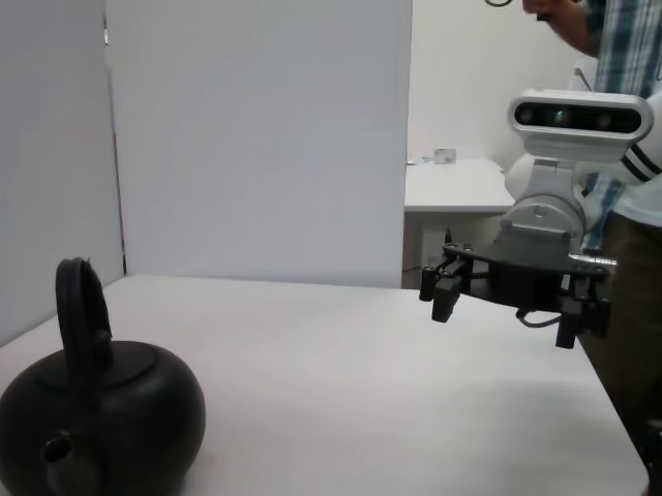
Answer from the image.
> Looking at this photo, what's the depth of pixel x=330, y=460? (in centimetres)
Around 45.9 centimetres
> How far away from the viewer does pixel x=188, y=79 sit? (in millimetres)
Around 825 millimetres
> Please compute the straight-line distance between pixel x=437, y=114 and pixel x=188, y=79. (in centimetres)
Around 206.9 centimetres
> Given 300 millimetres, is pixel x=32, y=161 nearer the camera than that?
No
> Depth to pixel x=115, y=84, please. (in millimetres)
Around 843 millimetres
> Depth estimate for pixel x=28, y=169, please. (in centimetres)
Around 68.6 centimetres
